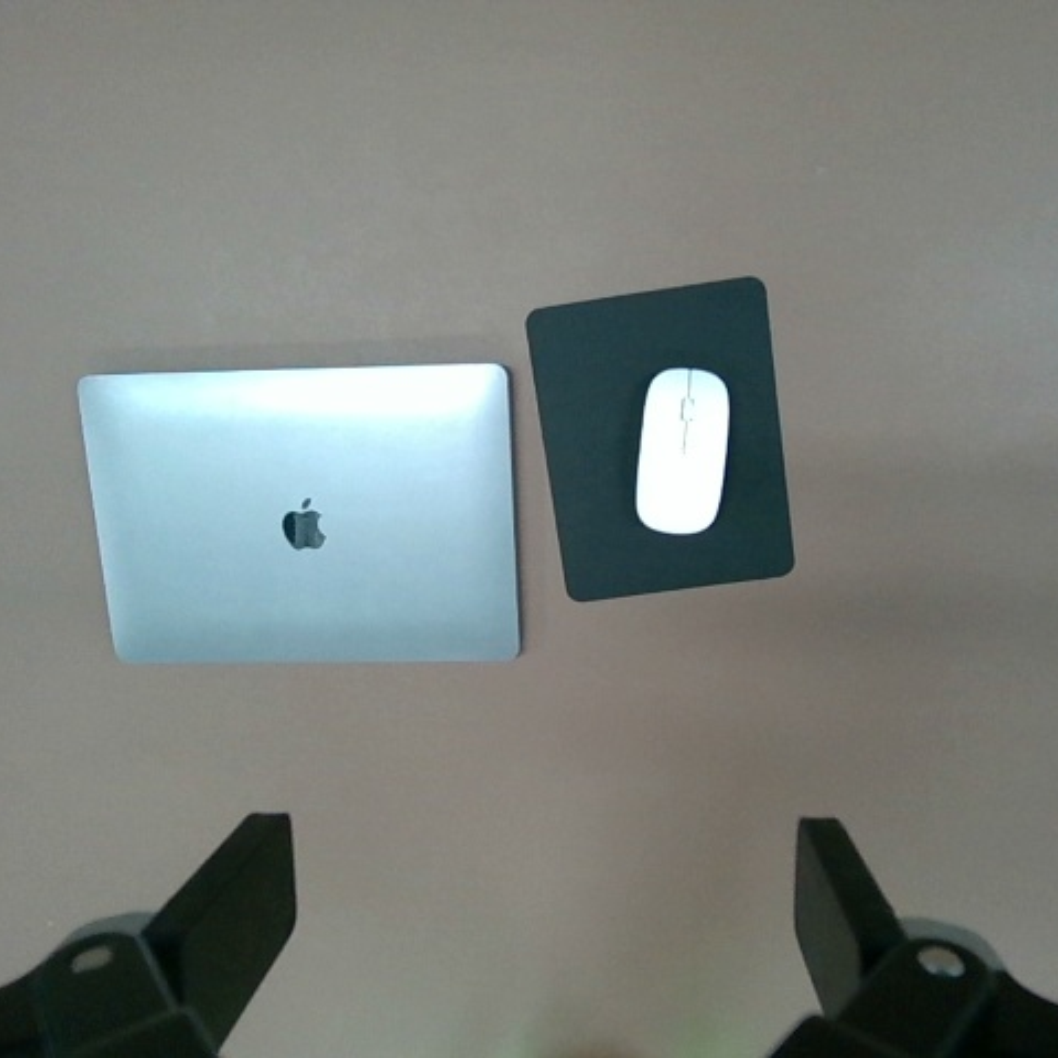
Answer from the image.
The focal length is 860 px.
Would a computed width ratio of the white mouse over the silver laptop above one be a mistake? Return JSON.

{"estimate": "yes"}

If this photo were flipped top-to-bottom, which side of the silver laptop would the white mouse be on: right or left? Return JSON.

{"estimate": "right"}

Dragging the silver laptop to the left in the image: away from the centre or toward the centre? Return JSON.

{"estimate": "away from the centre"}

In a smallest-to-largest lineup, would putting the silver laptop before the white mouse be a mistake? Return JSON.

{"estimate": "yes"}

